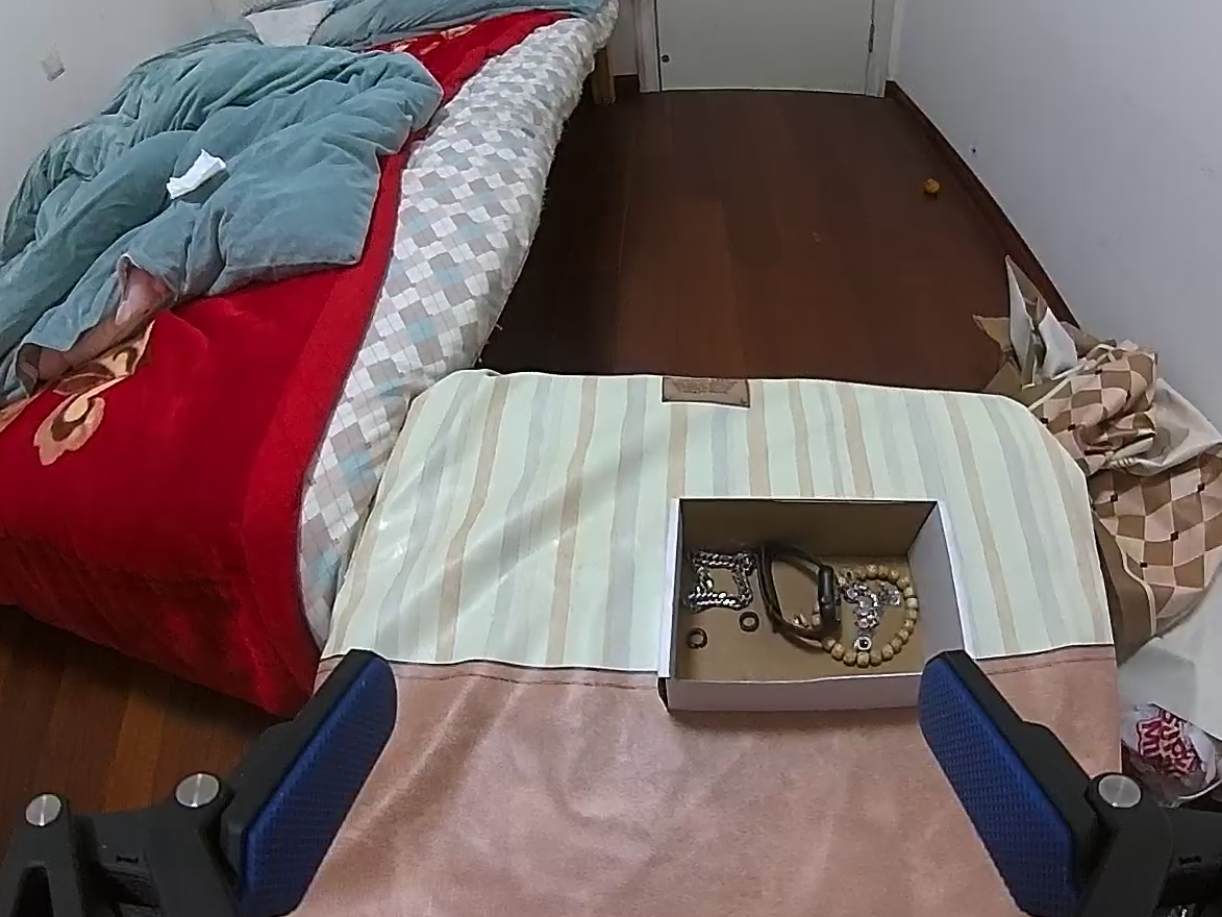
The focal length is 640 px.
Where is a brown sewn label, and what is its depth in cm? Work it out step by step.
Position in the image: (675, 388)
Edges: (663, 389), (749, 393)
Size in the image = √((749 − 663)² + (393 − 389)²) = 86 px
Real size ≈ 7.5 cm
Depth = focal length × real size / size in the image = 640 × 7.5 / 86 = 55.8 cm
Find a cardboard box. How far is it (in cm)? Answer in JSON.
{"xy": [732, 665], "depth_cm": 40.7}
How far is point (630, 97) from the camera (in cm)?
209.1
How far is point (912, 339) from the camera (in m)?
1.245
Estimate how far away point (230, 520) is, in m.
0.435
